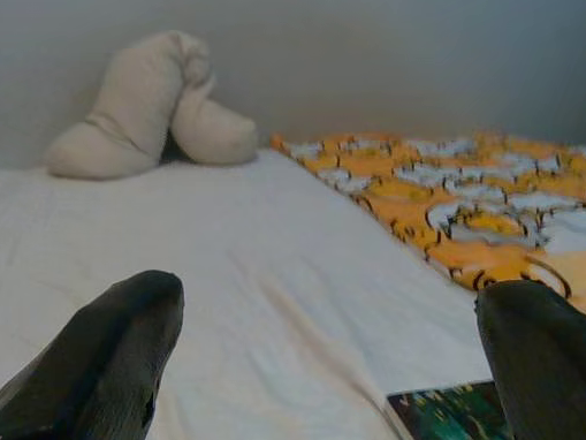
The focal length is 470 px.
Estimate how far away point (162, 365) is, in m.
0.097
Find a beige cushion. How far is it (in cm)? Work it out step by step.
Location: (144, 107)
Edges: (138, 41), (153, 167)
Size in the image = sqrt((153 - 138)**2 + (167 - 41)**2) = 127 px
Real size ~ 26.9 cm
Depth = focal length * real size / size in the image = 470 * 26.9 / 127 = 99.6 cm
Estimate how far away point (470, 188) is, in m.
0.926
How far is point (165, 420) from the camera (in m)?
0.364
